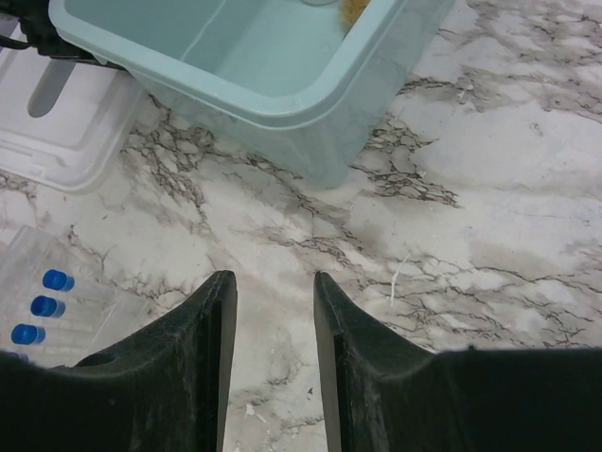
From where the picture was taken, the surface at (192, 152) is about 37 centimeters away.
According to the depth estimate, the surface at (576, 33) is 33 centimeters from the camera.
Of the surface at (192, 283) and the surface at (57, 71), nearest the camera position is the surface at (192, 283).
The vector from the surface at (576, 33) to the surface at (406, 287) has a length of 24 centimeters.
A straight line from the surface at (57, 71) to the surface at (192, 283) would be 29 centimeters long.
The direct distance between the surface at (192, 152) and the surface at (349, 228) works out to 16 centimeters.
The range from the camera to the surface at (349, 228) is 32 centimeters.
